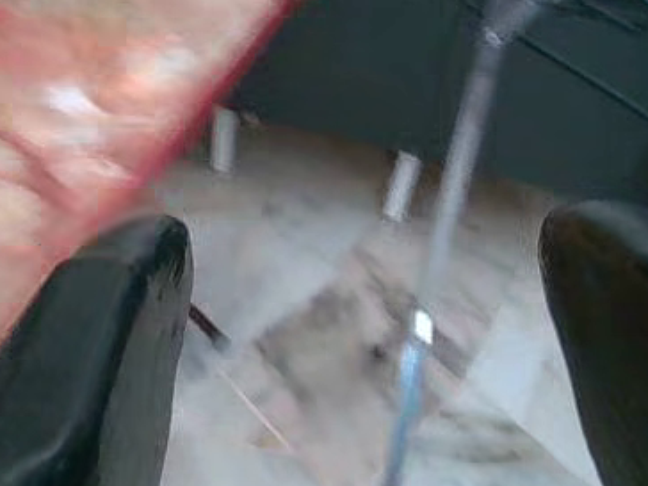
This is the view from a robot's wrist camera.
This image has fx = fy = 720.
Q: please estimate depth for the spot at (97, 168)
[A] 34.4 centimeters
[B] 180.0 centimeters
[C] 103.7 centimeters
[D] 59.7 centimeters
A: A
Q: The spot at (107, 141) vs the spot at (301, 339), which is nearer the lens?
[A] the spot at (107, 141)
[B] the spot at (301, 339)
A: A
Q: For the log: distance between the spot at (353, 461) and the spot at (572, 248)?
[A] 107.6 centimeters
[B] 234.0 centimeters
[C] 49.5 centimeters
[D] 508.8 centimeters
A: A
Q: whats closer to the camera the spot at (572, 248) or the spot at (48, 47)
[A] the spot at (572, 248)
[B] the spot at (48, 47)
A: A
